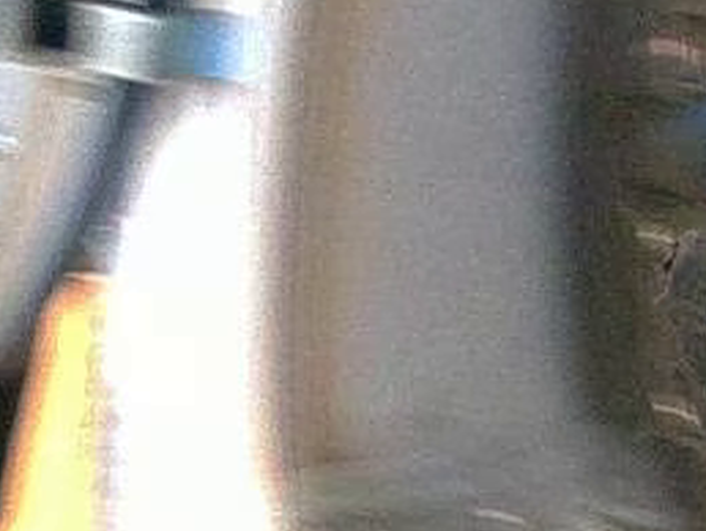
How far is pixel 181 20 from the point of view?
10.04 inches

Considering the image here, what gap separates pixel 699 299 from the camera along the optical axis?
0.099m

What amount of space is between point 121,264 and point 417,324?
7.4cm

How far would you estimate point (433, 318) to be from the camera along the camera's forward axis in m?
0.259

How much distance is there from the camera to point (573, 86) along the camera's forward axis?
261mm

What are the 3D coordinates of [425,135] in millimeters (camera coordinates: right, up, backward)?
(16, 29, -253)

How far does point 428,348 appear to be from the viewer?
0.849 ft

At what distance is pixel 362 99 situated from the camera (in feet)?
0.817

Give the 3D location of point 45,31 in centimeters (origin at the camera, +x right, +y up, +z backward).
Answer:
(-7.3, 5.5, -25.8)

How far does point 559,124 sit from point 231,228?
0.081 m

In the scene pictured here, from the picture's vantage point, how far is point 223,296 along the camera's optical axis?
265 millimetres

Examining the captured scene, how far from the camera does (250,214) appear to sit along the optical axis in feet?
0.862

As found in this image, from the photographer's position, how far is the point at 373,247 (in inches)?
10.02

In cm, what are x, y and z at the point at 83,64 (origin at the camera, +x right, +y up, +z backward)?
(-6.4, 4.8, -26.1)
